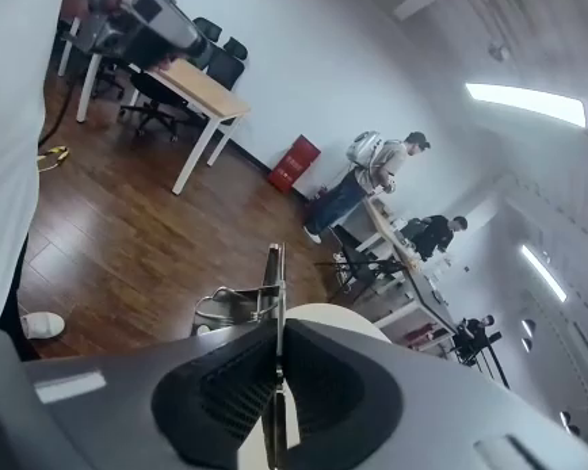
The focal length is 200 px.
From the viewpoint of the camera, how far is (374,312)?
1.924 metres

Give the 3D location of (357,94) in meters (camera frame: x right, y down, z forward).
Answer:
(0.615, -1.353, 1.679)

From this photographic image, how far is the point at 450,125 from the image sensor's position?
1.726 m

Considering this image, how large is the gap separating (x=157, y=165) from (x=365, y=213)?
7.356 ft

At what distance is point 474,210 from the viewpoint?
2.097 meters

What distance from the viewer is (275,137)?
77.41 inches

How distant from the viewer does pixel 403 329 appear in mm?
2118

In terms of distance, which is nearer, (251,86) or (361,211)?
(251,86)

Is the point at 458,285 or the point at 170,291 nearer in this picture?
the point at 170,291

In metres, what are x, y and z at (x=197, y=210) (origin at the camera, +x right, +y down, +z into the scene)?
(-0.606, -0.151, 1.194)

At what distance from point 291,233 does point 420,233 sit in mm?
1528

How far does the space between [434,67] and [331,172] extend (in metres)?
1.562

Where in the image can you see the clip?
(275, 279)

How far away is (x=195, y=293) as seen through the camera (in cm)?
87.8

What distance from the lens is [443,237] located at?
6.746 ft

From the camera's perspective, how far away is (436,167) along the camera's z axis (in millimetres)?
2004

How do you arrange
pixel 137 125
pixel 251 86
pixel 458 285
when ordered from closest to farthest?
pixel 137 125 → pixel 251 86 → pixel 458 285

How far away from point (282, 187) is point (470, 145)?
88.65 inches
